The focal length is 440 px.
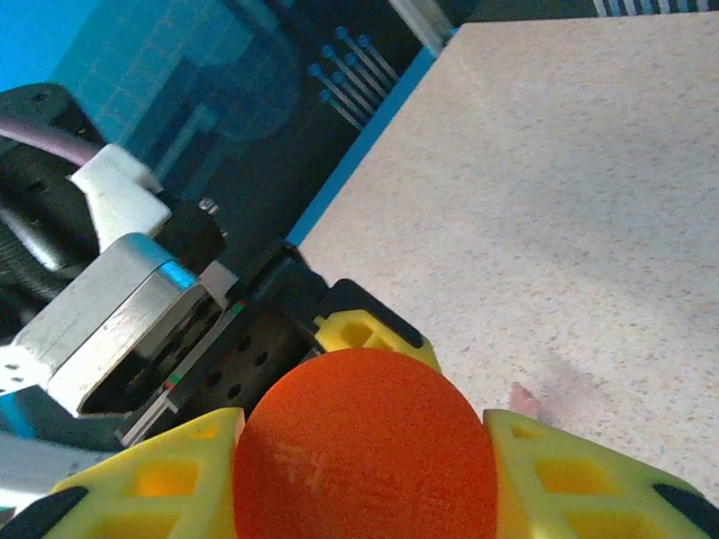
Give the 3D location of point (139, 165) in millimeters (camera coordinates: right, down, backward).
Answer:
(-63, -31, -125)

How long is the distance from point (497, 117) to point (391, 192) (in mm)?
174

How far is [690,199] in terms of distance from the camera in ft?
1.18

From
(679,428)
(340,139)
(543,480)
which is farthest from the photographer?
(340,139)

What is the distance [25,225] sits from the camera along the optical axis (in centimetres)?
15.8

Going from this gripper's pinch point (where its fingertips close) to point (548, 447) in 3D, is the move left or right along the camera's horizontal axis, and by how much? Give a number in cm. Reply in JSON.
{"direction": "right", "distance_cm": 3.0}

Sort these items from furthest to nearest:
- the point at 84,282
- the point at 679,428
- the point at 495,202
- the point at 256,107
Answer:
the point at 256,107 > the point at 495,202 > the point at 679,428 > the point at 84,282

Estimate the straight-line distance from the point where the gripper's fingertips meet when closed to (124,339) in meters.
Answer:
0.06

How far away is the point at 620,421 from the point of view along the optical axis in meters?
0.32

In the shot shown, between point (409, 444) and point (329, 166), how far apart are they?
0.77 metres

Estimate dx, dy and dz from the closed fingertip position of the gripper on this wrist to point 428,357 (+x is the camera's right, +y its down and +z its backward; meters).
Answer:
(0.023, -0.005, -0.065)

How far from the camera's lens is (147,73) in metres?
0.61

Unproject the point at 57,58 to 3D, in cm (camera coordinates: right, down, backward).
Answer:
(-39.1, -27.7, -56.1)

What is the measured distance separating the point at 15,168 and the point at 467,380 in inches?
14.95

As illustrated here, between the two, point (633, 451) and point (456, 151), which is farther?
point (456, 151)

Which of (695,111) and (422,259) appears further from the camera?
(422,259)

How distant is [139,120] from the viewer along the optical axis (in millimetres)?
632

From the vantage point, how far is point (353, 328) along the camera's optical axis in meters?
0.16

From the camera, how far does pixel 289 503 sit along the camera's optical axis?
0.07 metres

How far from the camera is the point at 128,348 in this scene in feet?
0.33

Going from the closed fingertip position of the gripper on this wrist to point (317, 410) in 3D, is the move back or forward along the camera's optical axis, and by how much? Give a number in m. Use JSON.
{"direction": "back", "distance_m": 0.020}

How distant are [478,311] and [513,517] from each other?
0.41 metres

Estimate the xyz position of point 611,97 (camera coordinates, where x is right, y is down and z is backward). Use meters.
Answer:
(0.263, -0.186, -0.457)

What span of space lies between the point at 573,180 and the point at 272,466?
0.46 m

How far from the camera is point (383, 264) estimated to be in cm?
58.5

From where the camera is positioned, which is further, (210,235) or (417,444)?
(210,235)

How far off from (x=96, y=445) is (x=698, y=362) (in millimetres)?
919
